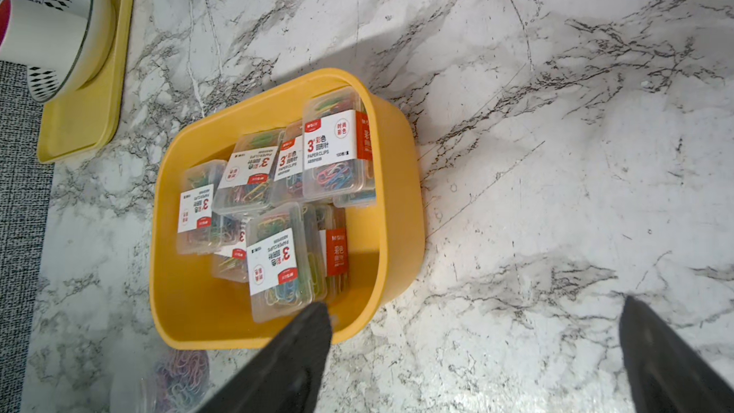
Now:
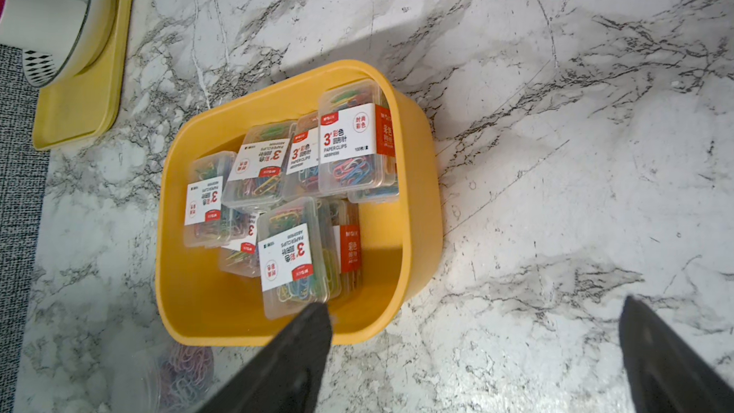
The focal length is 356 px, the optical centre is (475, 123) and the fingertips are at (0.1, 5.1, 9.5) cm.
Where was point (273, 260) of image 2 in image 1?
[261, 265]
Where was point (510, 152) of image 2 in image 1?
[489, 155]
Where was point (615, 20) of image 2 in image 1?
[586, 23]
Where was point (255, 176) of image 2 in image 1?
[244, 183]
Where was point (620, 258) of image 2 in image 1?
[594, 256]
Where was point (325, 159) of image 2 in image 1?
[308, 165]
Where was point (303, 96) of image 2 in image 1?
[290, 105]
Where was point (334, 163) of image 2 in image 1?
[318, 168]
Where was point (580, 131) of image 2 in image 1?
[555, 132]
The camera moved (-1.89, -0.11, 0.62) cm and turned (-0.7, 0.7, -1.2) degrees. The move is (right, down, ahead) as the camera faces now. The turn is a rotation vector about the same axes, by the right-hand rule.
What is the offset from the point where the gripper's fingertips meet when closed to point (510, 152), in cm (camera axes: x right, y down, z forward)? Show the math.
In image 1: (489, 155)
Lens distortion: small
Corrected for the turn = (489, 155) rotated by (0.7, -0.7, 1.2) degrees = (484, 151)
Parallax in x = 484 - 510 = -26 px
Pixels from centre = 484 - 475 = 9 px
Depth = (focal length · move right - pixels from centre · move ahead) / parallax = (356 · (-1.89) - 9 · 0.62) / (-26) = (-672.84 - 5.58) / (-26) = -678.42 / (-26) = 26.1 cm
Right of the camera = (x - centre x) · depth / focal length = (510 - 475) · 26.1 / 356 = 2.6 cm
Down from the camera = (y - centre y) · depth / focal length = (152 - 123) · 26.1 / 356 = 2.1 cm
Offset = (right, down, depth) - fingertips = (2.6, 2.1, 26.1) - (0.1, 5.1, 9.5) = (2.5, -3.0, 16.6) cm
If I closed now, would that point be between the fingertips? no
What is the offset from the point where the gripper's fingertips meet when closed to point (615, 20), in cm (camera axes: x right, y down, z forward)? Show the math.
In image 1: (586, 23)
Lens distortion: small
Corrected for the turn = (586, 23) rotated by (0.7, -0.7, 1.2) degrees = (584, 21)
Parallax in x = 584 - 615 = -31 px
Pixels from centre = 584 - 475 = 109 px
Depth = (focal length · move right - pixels from centre · move ahead) / parallax = (356 · (-1.89) - 109 · 0.62) / (-31) = (-672.84 - 67.58) / (-31) = -740.42 / (-31) = 23.9 cm
Right of the camera ≈ 9.4 cm
Down from the camera ≈ -6.4 cm
Offset = (right, down, depth) - fingertips = (9.4, -6.4, 23.9) - (0.1, 5.1, 9.5) = (9.3, -11.5, 14.4) cm
If I closed now, would that point be between the fingertips? no
